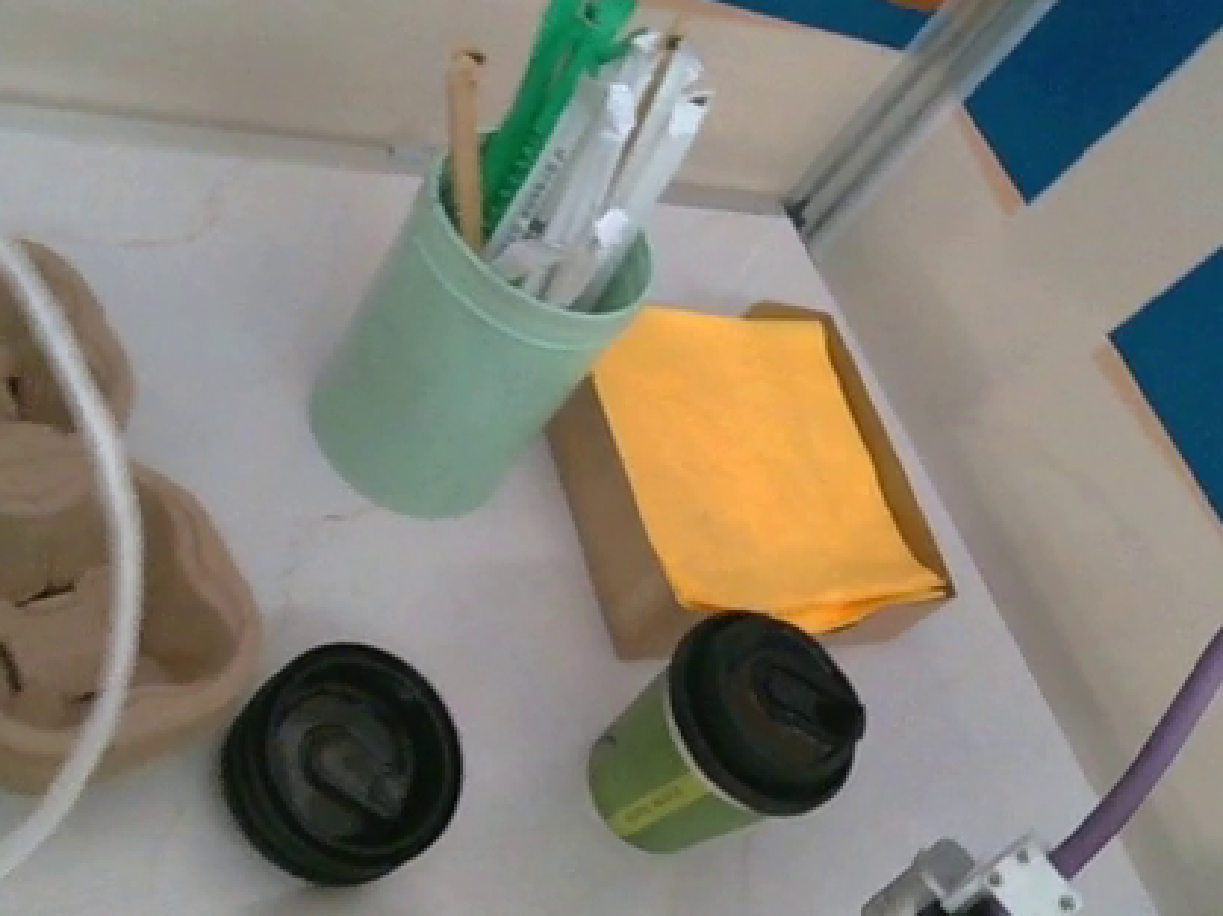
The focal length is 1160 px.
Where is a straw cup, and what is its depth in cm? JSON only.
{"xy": [443, 363], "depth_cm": 49.0}
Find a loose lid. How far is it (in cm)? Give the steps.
Position in the image: (340, 764)
Opposite edges: (259, 854), (430, 683)
Apparent span = sqrt((430 - 259)**2 + (854 - 683)**2) = 242 px
Physical span ~ 9.5 cm
Depth = focal length * physical span / apparent span = 1160 * 9.5 / 242 = 45.5 cm
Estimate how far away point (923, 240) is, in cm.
87.9
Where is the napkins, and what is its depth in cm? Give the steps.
Position in the image: (761, 463)
Opposite edges: (680, 314), (828, 632)
Apparent span = sqrt((828 - 680)**2 + (632 - 314)**2) = 351 px
Physical span ~ 20.4 cm
Depth = focal length * physical span / apparent span = 1160 * 20.4 / 351 = 67.4 cm
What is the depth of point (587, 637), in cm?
59.2
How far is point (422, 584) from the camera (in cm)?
55.7
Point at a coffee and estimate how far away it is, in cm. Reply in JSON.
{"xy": [720, 731], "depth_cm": 45.0}
